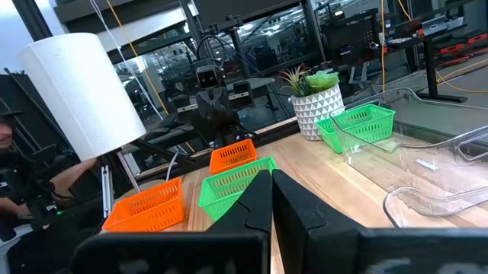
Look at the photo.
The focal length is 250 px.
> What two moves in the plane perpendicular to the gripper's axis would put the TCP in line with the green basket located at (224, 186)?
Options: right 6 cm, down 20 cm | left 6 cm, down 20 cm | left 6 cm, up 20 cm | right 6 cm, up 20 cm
left 6 cm, down 20 cm
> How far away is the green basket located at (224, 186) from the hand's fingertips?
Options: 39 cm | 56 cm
39 cm
